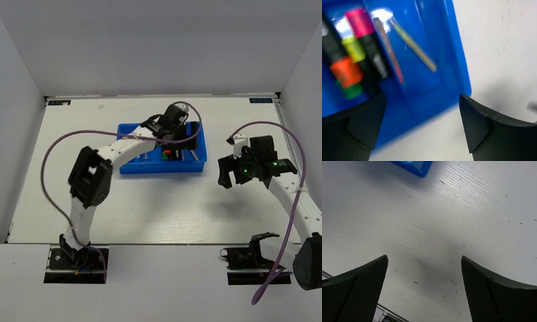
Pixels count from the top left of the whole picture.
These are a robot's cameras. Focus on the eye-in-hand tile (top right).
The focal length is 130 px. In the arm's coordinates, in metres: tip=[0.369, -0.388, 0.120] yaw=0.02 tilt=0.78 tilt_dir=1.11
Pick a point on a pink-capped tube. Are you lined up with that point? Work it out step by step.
Pink-capped tube: at (359, 21)
Spot straight below the gripper: (402, 81)
Gap right in the image: about -0.059 m
Gap up in the image: about 0.089 m
Image right, in the arm's axes = (cos(yaw), sin(yaw)) = (cos(0.02), sin(0.02)) = (1.000, 0.020)
Image up, in the arm's axes = (-sin(yaw), cos(yaw)) = (-0.020, 1.000)
Move = gap right * image right + gap up * image up = -0.059 * (1.000, 0.020) + 0.089 * (-0.020, 1.000) = (-0.061, 0.088) m
New position = tip + move = (0.369, -0.388) + (-0.061, 0.088) = (0.308, -0.300) m
Length of the move = sqrt((-0.061)^2 + 0.088^2) = 0.107 m
Lined up (within 0.02 m)? 0.107 >= 0.02, so no
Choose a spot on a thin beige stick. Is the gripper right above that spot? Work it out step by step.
Thin beige stick: at (414, 48)
Spot straight below the gripper: (402, 81)
Gap right in the image: about 0.020 m
Gap up in the image: about 0.057 m
Image right, in the arm's axes = (cos(yaw), sin(yaw)) = (cos(0.02), sin(0.02)) = (1.000, 0.020)
Image up, in the arm's axes = (-sin(yaw), cos(yaw)) = (-0.020, 1.000)
Move = gap right * image right + gap up * image up = 0.020 * (1.000, 0.020) + 0.057 * (-0.020, 1.000) = (0.019, 0.057) m
New position = tip + move = (0.369, -0.388) + (0.019, 0.057) = (0.388, -0.331) m
Length of the move = sqrt(0.019^2 + 0.057^2) = 0.060 m
Lined up (within 0.02 m)? 0.060 >= 0.02, so no
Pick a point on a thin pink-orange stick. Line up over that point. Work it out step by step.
Thin pink-orange stick: at (389, 50)
Spot straight below the gripper: (402, 81)
Gap right in the image: about -0.021 m
Gap up in the image: about 0.053 m
Image right, in the arm's axes = (cos(yaw), sin(yaw)) = (cos(0.02), sin(0.02)) = (1.000, 0.020)
Image up, in the arm's axes = (-sin(yaw), cos(yaw)) = (-0.020, 1.000)
Move = gap right * image right + gap up * image up = -0.021 * (1.000, 0.020) + 0.053 * (-0.020, 1.000) = (-0.022, 0.053) m
New position = tip + move = (0.369, -0.388) + (-0.022, 0.053) = (0.347, -0.335) m
Length of the move = sqrt((-0.022)^2 + 0.053^2) = 0.057 m
Lined up to begin with (within 0.02 m)? 0.057 >= 0.02, so no
